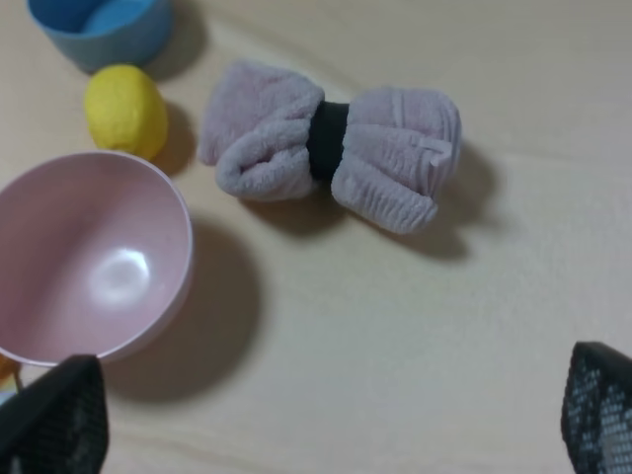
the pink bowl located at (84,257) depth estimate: 45.3 centimetres
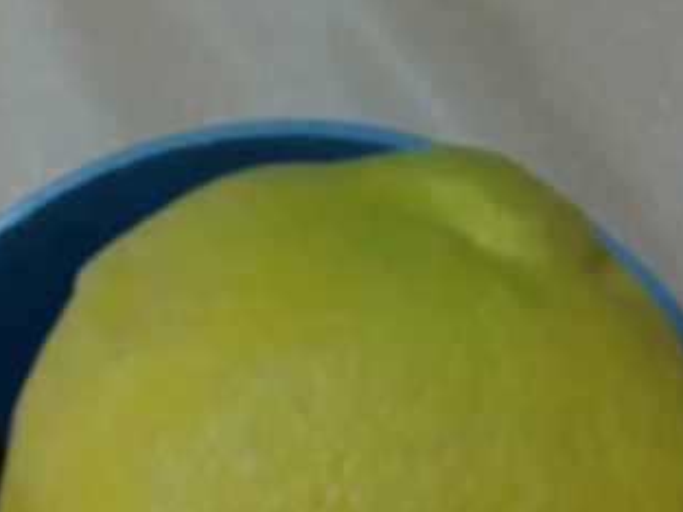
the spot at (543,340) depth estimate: 9.2 centimetres
